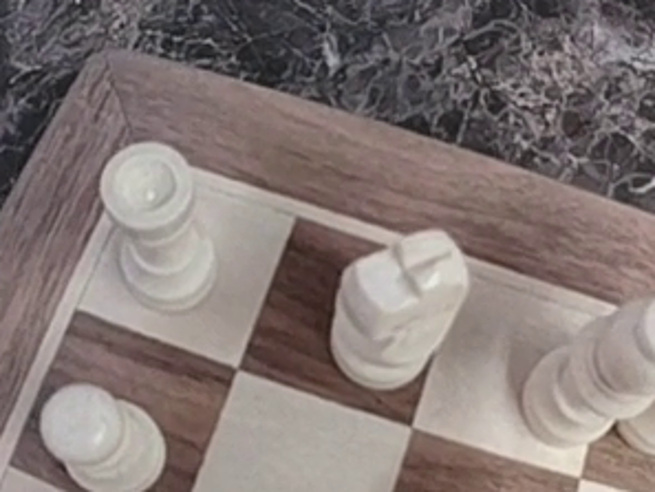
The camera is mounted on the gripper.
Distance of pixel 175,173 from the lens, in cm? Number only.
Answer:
10.5
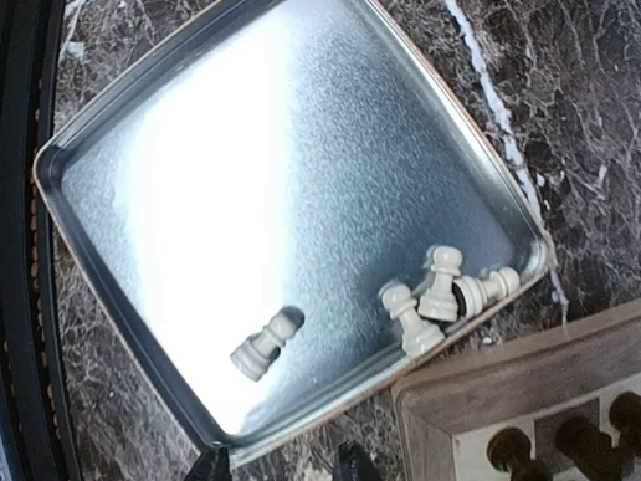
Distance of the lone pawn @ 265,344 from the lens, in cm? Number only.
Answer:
16.0
